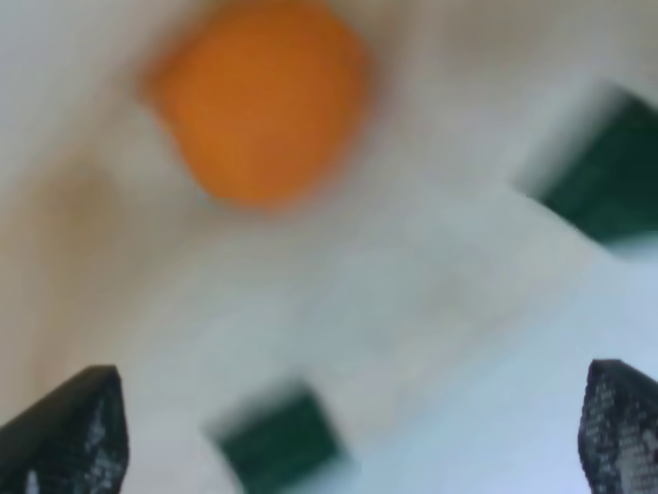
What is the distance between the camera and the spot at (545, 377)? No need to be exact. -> approx. 9in
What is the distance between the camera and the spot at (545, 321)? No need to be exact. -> approx. 9in
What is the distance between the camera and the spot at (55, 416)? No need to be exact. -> approx. 4in
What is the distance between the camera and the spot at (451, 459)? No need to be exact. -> approx. 9in
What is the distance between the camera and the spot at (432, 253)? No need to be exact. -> approx. 10in
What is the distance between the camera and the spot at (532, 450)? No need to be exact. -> approx. 9in
